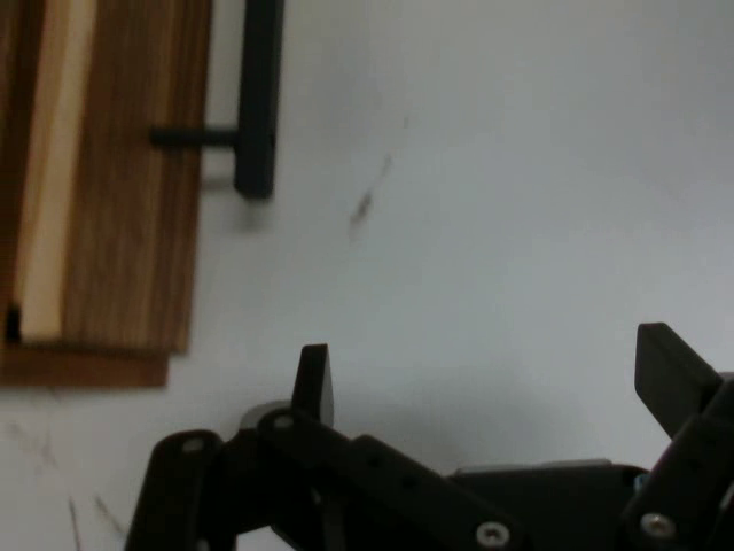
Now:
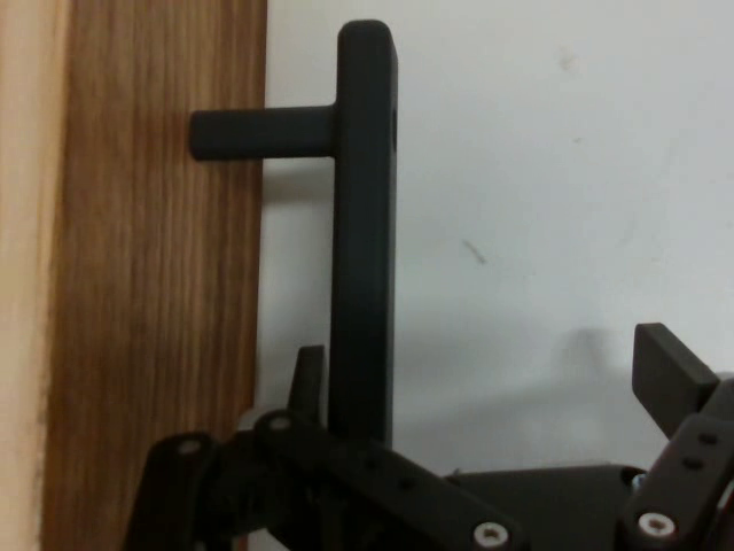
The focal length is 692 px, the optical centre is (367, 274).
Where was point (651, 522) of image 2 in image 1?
on the gripper
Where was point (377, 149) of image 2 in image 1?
out of view
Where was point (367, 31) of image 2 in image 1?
out of view
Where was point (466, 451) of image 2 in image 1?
[374, 114]
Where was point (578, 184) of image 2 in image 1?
out of view
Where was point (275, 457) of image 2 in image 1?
moved
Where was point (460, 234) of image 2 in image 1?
out of view
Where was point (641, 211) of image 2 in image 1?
out of view
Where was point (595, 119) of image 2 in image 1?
out of view
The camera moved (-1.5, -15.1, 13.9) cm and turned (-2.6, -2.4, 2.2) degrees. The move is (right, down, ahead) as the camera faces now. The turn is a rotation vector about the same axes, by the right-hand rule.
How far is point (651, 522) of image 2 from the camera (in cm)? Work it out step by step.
Match in image 1: it moves with the camera, so can't triangulate
Depth ≈ 9.6 cm
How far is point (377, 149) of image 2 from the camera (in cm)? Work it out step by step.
Match in image 1: out of view, so can't triangulate
Depth ≈ 16.3 cm
